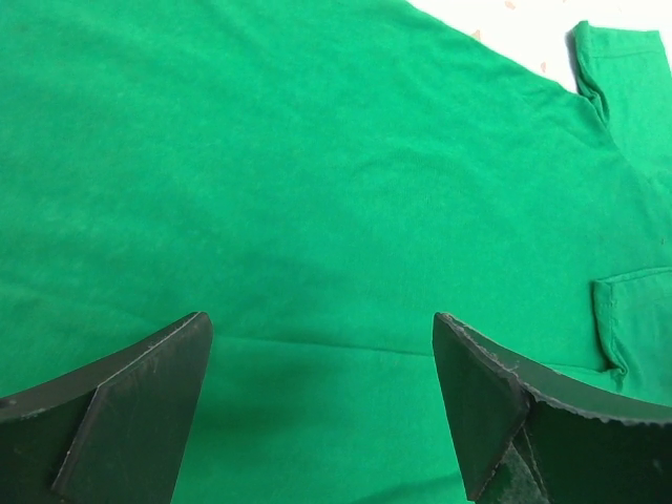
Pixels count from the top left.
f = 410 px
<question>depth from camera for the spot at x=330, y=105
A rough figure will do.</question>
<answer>21 cm</answer>
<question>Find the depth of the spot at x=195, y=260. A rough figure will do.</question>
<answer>17 cm</answer>
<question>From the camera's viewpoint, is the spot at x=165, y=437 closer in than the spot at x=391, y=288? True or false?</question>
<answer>True</answer>
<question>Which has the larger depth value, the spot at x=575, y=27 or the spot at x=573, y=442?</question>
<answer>The spot at x=575, y=27</answer>
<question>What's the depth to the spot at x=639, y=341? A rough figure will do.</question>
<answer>31 cm</answer>
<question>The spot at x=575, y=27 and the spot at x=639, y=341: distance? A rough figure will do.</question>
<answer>26 cm</answer>
